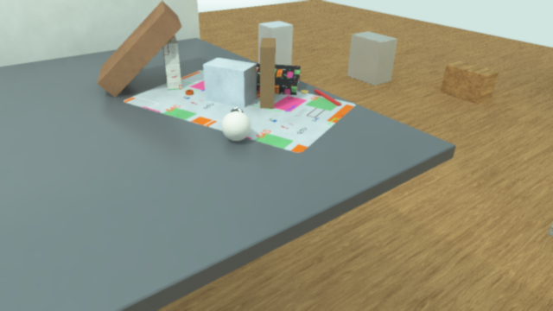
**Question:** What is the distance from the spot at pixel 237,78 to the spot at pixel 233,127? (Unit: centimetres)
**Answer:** About 18.1 centimetres.

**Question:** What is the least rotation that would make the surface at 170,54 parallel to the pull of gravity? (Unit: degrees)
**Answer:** About 0°.

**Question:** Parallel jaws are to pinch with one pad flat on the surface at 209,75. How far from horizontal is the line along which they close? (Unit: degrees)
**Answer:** About 0°.

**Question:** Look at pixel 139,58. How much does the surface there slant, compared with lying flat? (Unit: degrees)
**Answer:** About 90°.

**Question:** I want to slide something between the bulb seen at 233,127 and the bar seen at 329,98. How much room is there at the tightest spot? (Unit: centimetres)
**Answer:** About 22.7 centimetres.

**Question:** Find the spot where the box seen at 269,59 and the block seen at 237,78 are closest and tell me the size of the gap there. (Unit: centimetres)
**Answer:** About 0.9 centimetres.

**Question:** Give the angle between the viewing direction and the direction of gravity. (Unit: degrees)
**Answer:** About 61°.

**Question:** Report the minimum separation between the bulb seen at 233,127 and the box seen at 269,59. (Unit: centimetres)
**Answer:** About 9.3 centimetres.

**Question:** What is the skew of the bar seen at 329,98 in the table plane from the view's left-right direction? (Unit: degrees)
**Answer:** About 63°.

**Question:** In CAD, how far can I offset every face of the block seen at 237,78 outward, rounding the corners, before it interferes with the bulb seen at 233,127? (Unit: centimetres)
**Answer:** About 9.0 centimetres.

